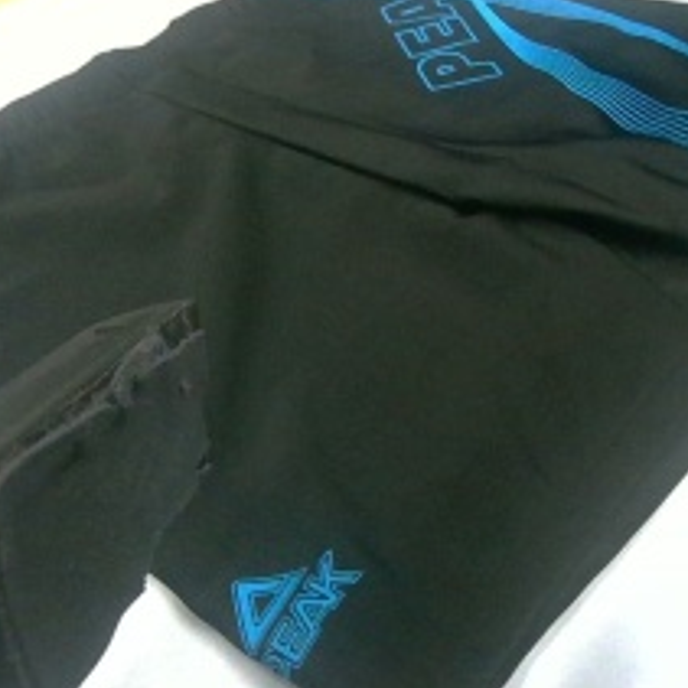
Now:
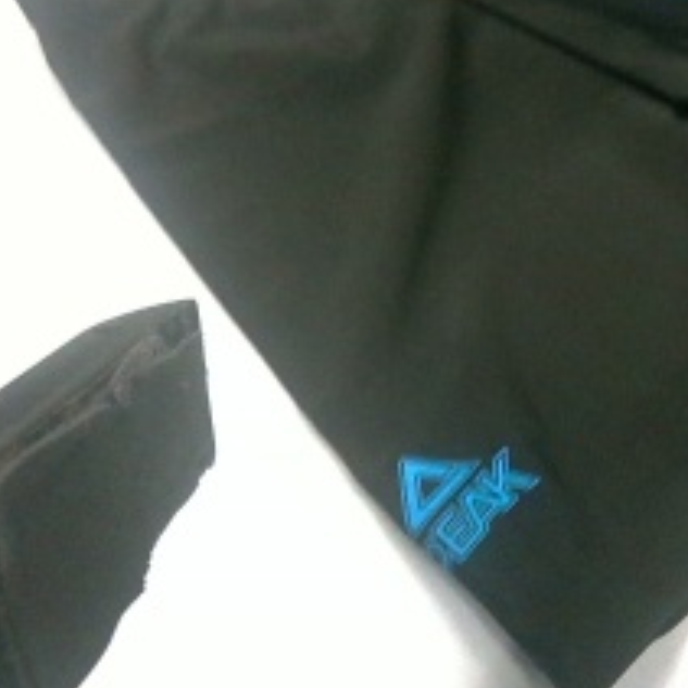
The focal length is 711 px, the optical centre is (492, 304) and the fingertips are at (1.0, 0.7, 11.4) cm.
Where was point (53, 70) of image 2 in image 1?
out of view
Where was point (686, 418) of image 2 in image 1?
[493, 485]
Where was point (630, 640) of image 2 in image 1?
out of view
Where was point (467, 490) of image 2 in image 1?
[298, 598]
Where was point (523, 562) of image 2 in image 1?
[353, 653]
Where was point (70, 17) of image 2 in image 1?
out of view
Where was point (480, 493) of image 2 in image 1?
[310, 598]
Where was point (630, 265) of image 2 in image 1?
[431, 356]
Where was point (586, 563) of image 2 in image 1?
[411, 640]
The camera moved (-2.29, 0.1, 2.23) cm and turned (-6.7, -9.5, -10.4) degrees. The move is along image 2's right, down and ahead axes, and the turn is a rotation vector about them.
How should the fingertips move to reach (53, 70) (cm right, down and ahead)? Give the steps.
In image 1: out of view, so can't triangulate
Estimated depth ≈ 25.5 cm
Right of the camera ≈ -15.9 cm
Down from the camera ≈ -8.5 cm
From the fingertips = (right, down, depth) − fingertips = (-15.9, -8.5, 25.5) − (1.0, 0.7, 11.4) = (-16.9, -9.2, 14.1) cm
Between the fingers? no
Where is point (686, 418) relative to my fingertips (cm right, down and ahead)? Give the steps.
In image 1: (493, 485)
Lens distortion: small
Without the rotation = (493, 485) rotated by (6.7, 9.5, 10.4) degrees = (585, 408)
Disparity in x = 585 − 686 = -101 px
Pixels from centre = 585 − 492 = 93 px
Depth = (focal length × move right − pixels from centre × move ahead) ÷ disparity = (711 × (-2.29) − 93 × 2.23) ÷ (-101) = (-1628.19 − 207.39) ÷ (-101) = -1835.58 ÷ (-101) = 18.2 cm
Right of the camera = (x − centre x) × depth ÷ focal length = (686 − 492) × 18.2 ÷ 711 = 5.0 cm
Down from the camera = (y − centre y) × depth ÷ focal length = (418 − 304) × 18.2 ÷ 711 = 2.9 cm
From the fingertips = (right, down, depth) − fingertips = (5.0, 2.9, 18.2) − (1.0, 0.7, 11.4) = (4.0, 2.2, 6.8) cm
Between the fingers? no
